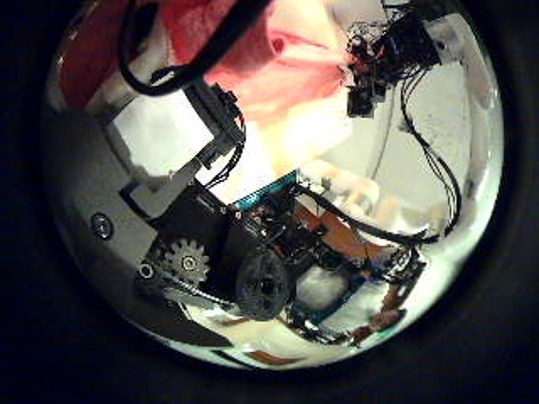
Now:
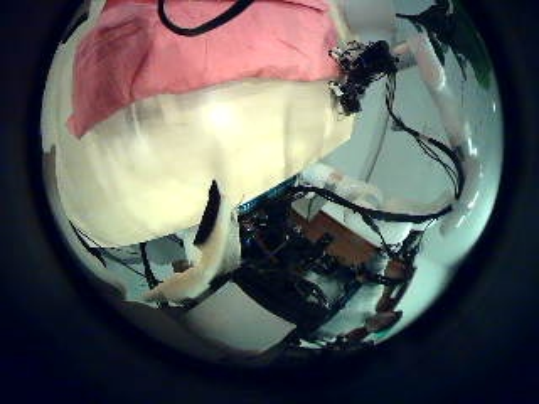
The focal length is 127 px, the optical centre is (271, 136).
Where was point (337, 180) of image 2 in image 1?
[333, 176]
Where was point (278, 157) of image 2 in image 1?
[274, 155]
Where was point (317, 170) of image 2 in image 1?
[316, 166]
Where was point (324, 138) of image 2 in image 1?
[321, 137]
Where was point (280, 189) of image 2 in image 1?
[281, 185]
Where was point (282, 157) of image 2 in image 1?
[277, 155]
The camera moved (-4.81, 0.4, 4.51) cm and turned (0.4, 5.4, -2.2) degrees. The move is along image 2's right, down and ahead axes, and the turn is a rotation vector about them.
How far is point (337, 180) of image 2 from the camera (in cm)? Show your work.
In image 1: (333, 176)
Lens distortion: too large to triangulate
Depth ~ 39.5 cm
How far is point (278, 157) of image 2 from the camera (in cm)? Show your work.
In image 1: (274, 155)
Lens distortion: small
With the camera's turn undone = (274, 155) rotated by (-0.4, -5.4, 2.2) degrees = (261, 156)
Parallax in x = 261 - 278 = -17 px
Pixels from centre = 261 - 271 = -10 px
Depth = (focal length * move right - pixels from centre * move ahead) / parallax = (127 * (-4.81) - (-10) * 4.51) / (-17) = (-610.87 - (-45.1)) / (-17) = -565.77 / (-17) = 33.3 cm
